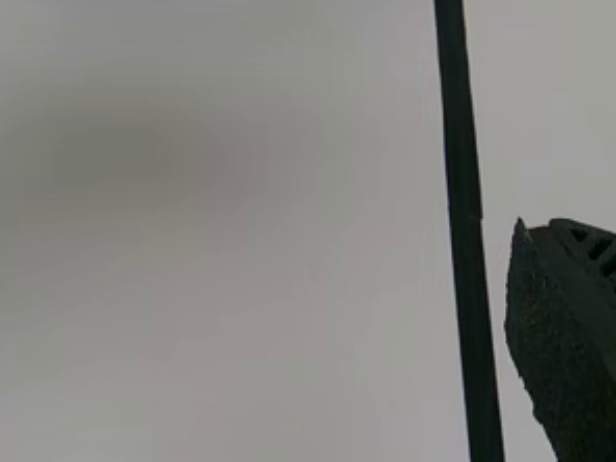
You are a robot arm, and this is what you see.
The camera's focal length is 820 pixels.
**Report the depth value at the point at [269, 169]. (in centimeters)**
47.7cm.

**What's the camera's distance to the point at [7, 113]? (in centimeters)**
48.4cm.

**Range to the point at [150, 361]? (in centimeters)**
43.2cm.

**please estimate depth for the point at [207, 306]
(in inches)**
17.5in.

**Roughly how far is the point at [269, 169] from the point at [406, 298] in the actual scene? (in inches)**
4.3in.

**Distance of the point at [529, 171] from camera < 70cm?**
Yep.

